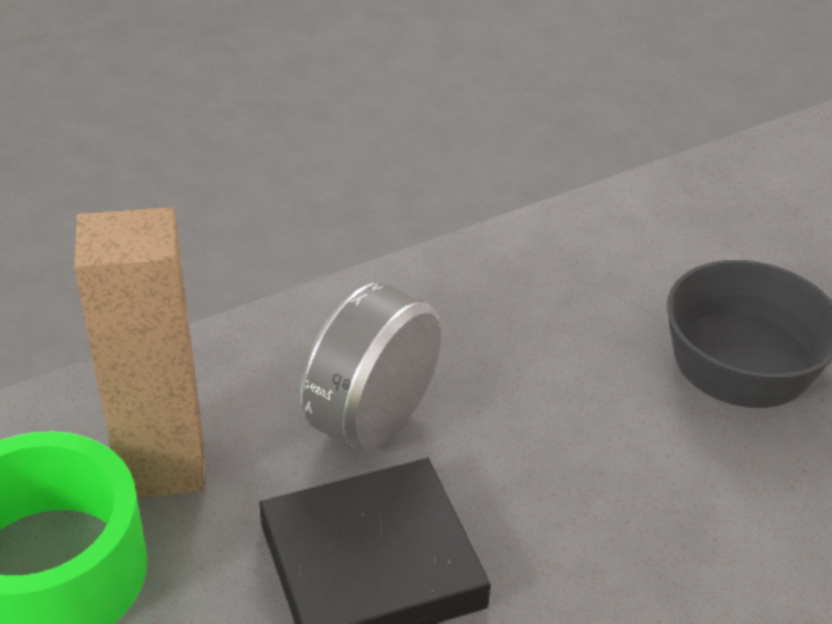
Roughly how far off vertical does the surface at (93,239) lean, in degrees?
approximately 90°
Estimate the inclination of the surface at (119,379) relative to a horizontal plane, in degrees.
approximately 90°
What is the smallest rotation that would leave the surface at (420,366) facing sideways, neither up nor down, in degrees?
approximately 0°
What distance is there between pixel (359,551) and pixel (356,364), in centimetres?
approximately 9.0 cm
